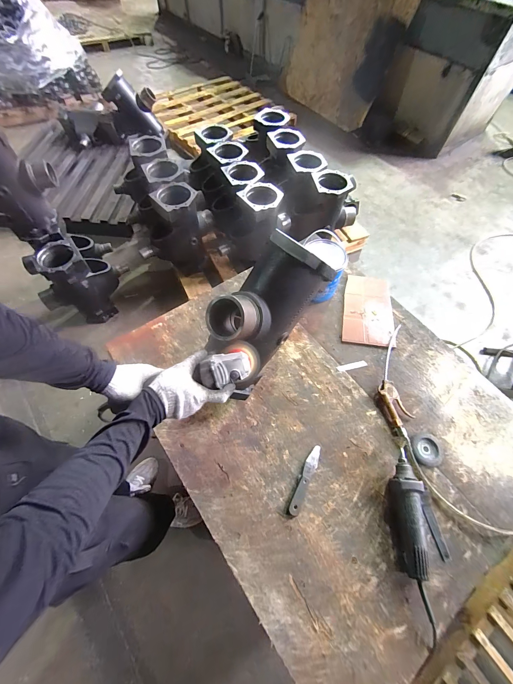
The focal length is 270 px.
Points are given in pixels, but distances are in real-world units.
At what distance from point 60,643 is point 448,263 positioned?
8.674 ft

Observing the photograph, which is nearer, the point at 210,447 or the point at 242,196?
the point at 210,447

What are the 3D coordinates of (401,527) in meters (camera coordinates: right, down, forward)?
(0.361, 0.461, 0.678)

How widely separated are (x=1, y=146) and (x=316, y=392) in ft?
4.901

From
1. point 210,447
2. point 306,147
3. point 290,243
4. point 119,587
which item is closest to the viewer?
point 290,243

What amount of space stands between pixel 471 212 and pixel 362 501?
2.391 m

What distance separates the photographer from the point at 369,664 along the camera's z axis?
58.7cm

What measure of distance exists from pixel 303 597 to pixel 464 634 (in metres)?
0.845

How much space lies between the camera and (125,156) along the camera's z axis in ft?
7.345

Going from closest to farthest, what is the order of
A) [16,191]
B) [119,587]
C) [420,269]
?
[119,587] < [16,191] < [420,269]

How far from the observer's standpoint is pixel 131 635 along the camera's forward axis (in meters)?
0.919

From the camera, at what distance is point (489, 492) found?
75.3 centimetres

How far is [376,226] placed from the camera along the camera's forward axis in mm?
2018

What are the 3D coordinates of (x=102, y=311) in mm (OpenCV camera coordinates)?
(-849, -168, 1509)

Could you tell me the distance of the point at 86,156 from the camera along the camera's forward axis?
2.204 metres

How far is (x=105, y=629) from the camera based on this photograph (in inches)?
36.59

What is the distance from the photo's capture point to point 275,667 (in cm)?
97.6

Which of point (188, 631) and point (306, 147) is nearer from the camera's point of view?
point (188, 631)

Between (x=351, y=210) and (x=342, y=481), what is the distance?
1.356 meters

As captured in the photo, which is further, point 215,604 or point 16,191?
point 16,191

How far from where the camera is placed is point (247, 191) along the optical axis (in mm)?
1311

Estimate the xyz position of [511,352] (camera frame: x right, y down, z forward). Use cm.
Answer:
(142.8, 5.9, 152.8)

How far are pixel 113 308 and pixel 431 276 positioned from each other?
6.520 feet
